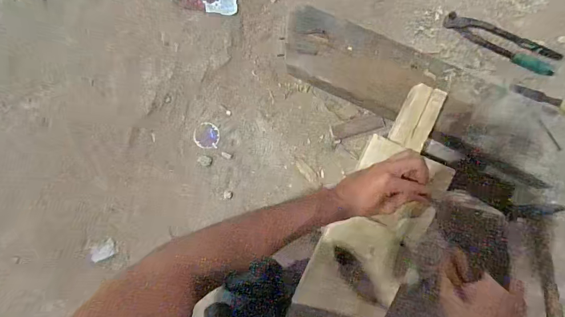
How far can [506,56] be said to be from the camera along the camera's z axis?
0.618 meters

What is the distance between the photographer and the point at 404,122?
1.733 ft

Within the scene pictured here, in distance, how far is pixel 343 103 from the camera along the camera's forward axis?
2.124 feet

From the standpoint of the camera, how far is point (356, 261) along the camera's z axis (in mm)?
513

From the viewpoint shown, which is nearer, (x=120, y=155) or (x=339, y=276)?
(x=339, y=276)

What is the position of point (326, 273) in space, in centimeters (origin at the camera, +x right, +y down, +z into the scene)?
(6.5, 17.0, 49.7)

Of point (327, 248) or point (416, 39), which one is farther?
point (416, 39)

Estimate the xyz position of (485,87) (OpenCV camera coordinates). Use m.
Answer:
(0.335, -0.117, 0.554)

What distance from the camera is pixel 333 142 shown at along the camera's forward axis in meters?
0.653

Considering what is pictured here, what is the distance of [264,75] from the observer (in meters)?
0.683

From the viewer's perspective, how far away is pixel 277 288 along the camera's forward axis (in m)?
0.459

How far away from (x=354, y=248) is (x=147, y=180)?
42.9 cm

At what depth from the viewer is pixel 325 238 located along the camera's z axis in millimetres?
505

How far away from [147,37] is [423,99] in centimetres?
52.3

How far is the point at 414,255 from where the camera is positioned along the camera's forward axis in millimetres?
511

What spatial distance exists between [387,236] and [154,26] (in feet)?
1.918

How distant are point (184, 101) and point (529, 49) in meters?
0.663

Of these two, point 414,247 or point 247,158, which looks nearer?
point 414,247

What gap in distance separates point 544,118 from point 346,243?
38.6 centimetres

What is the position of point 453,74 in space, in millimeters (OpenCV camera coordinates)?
(288, -140, 564)

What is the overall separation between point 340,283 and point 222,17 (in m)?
0.546
